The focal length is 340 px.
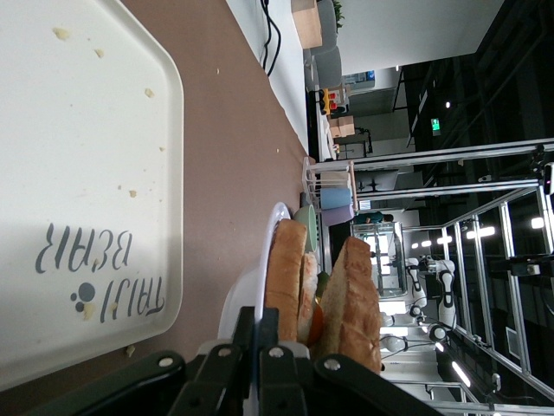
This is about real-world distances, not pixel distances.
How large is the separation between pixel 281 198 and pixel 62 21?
631 millimetres

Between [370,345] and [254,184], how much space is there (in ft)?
1.555

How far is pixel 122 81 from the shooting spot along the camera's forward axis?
0.276 m

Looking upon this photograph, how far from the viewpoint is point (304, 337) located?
19.2 centimetres

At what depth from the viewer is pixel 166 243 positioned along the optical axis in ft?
1.049

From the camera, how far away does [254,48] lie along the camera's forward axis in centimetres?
70.6

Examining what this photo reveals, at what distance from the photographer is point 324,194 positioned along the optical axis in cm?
118.4

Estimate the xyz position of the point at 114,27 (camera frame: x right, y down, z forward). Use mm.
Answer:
(-134, -150, 270)

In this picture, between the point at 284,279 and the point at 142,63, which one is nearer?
the point at 284,279

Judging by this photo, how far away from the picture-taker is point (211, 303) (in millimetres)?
411

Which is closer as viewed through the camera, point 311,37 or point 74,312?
point 74,312

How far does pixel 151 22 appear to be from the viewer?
0.329 metres

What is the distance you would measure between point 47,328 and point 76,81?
0.162 meters

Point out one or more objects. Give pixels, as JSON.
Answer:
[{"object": "plate", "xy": [250, 295]}]

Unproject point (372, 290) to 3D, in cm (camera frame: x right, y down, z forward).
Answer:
(5.8, 4.9, 21.0)

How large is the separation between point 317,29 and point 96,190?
1426 mm

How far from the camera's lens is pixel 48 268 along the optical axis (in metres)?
0.199

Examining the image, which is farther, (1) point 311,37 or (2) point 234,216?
(1) point 311,37
